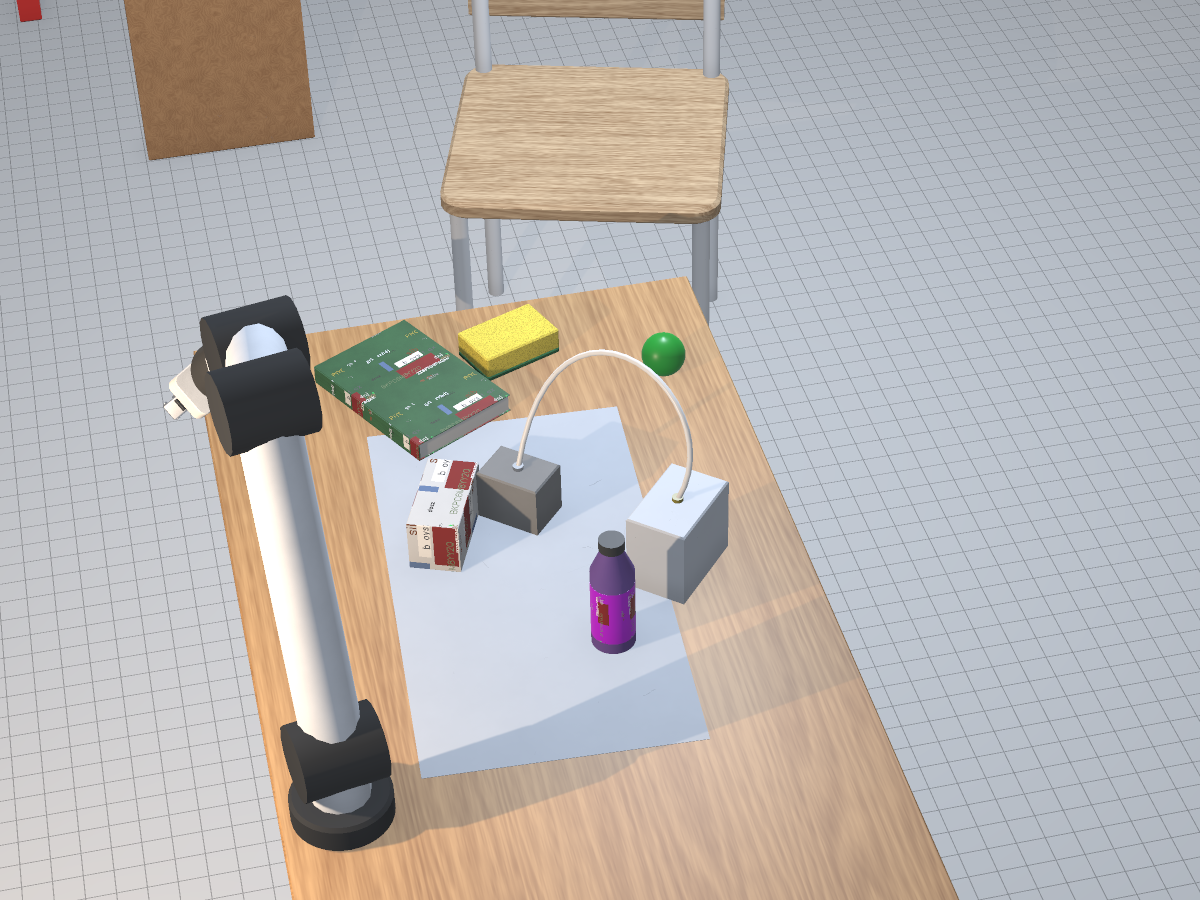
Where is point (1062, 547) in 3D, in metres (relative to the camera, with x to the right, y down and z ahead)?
(0.726, 0.153, 4.123)

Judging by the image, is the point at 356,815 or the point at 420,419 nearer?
the point at 356,815

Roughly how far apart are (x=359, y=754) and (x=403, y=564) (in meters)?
0.438

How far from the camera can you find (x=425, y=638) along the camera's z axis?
3.015 metres

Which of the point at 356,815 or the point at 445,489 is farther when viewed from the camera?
the point at 445,489

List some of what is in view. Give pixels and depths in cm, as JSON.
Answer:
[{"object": "box", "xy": [443, 515], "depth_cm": 307.5}, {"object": "ball", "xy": [663, 353], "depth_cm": 334.3}]

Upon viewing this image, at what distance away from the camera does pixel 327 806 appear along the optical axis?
2757 mm

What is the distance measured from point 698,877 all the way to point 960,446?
1.722 meters

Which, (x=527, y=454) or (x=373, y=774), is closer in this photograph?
(x=373, y=774)

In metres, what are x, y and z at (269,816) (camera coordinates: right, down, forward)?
(-0.468, 0.519, 3.719)

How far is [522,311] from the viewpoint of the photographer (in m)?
3.435

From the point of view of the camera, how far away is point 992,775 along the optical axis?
3.752 meters

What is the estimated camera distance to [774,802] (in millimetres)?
2809

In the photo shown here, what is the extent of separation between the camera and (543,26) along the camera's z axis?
538.0cm

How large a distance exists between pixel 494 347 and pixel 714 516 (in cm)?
47.1

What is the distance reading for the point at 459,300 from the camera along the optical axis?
4.204m

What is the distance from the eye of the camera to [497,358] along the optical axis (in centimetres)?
336.6

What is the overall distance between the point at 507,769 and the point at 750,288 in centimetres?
195.6
